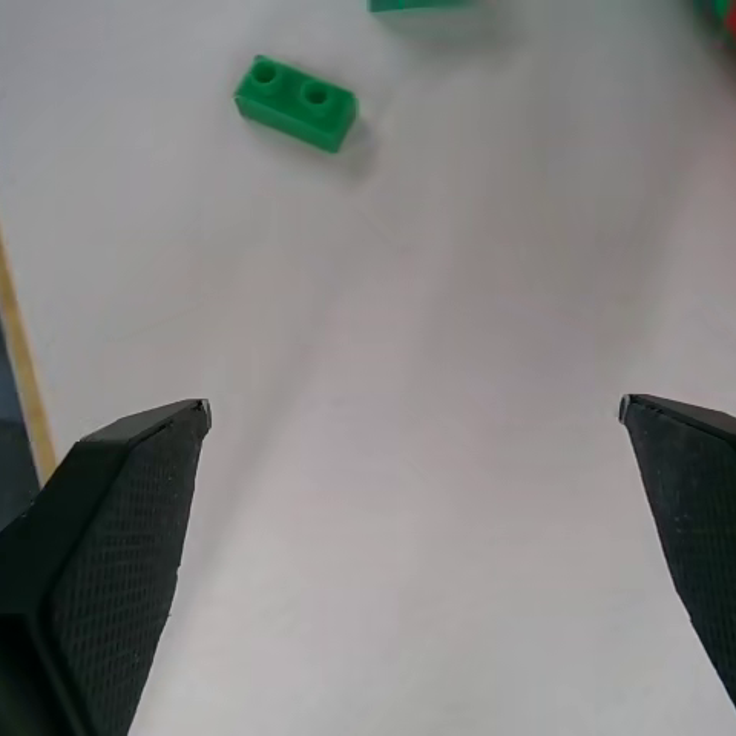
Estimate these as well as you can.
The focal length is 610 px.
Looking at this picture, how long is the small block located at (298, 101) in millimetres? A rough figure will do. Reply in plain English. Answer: I'd guess 34 mm.
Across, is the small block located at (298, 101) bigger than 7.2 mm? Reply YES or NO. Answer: YES.
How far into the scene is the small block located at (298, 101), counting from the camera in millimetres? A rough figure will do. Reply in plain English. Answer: 176 mm or so.
